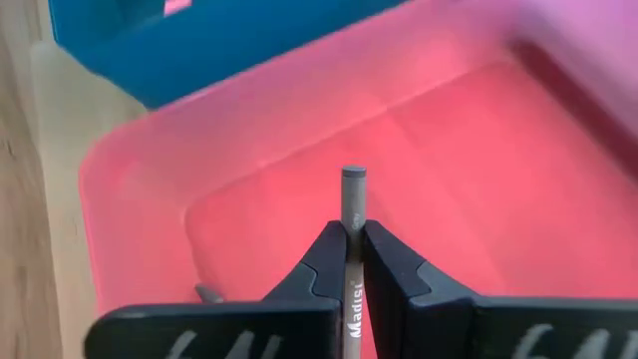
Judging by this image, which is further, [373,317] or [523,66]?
[523,66]

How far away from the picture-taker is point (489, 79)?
0.207 metres

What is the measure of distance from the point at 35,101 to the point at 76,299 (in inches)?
6.18

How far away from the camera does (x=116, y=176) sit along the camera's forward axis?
0.143 m

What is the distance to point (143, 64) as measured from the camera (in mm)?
188

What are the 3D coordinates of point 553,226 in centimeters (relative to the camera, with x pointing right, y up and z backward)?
(12.1, -2.5, -16.9)

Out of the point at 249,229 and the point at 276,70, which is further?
the point at 249,229

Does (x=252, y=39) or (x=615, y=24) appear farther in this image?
(x=252, y=39)

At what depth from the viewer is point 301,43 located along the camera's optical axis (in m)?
0.229

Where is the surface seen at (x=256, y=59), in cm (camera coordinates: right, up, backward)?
(-4.7, 8.4, -22.3)

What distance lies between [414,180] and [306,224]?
2.63 inches

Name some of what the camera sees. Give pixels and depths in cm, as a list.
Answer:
- short grey crayon (351, 199): 10.0 cm

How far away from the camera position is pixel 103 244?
12.4 cm

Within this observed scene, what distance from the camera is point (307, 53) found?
0.154 meters

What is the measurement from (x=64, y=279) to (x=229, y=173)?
4.36 inches

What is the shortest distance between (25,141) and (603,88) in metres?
0.366

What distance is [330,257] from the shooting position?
3.03 inches

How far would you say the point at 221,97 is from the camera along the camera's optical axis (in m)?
0.149
